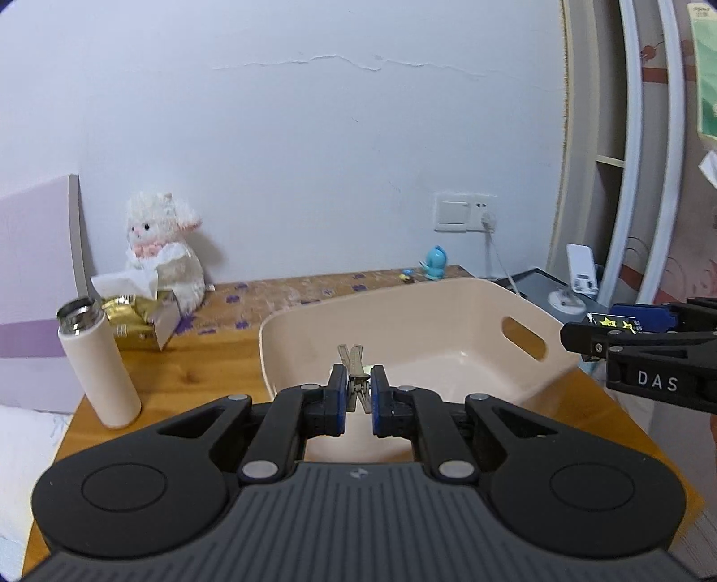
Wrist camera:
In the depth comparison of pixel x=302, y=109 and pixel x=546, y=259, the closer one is pixel x=302, y=109.
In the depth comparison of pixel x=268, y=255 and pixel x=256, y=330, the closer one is pixel x=256, y=330.
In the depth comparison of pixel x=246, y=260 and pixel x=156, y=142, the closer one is pixel x=156, y=142.
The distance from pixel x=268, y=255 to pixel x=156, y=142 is 339mm.
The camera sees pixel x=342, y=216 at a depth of 679mm.
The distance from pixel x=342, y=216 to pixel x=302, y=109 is 234mm.
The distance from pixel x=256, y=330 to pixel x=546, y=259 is 814mm.
